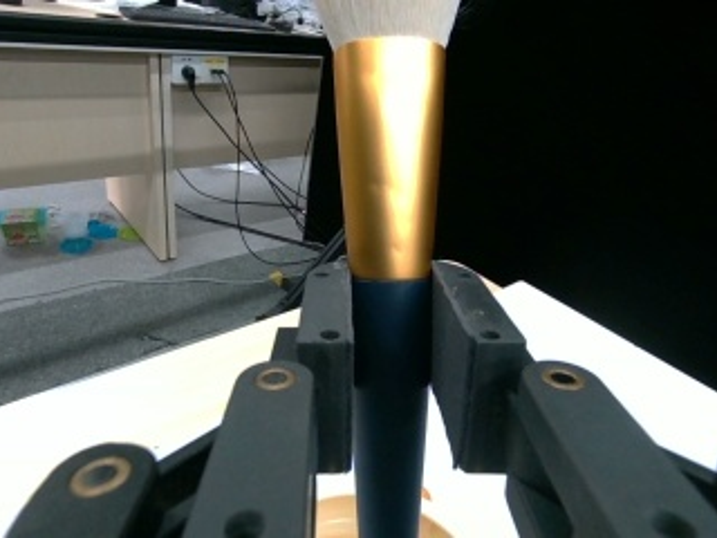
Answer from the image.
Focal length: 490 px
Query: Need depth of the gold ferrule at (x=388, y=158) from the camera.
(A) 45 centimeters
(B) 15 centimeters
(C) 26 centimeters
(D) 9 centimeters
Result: (D) 9 centimeters
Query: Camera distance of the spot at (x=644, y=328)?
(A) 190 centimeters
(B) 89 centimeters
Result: (B) 89 centimeters
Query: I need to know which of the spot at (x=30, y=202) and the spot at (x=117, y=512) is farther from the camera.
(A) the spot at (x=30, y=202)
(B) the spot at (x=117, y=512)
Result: (A) the spot at (x=30, y=202)
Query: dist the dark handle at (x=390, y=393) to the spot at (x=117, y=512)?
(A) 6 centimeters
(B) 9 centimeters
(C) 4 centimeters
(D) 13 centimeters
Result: (A) 6 centimeters
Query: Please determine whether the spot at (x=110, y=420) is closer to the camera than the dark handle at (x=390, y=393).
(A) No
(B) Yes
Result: (A) No
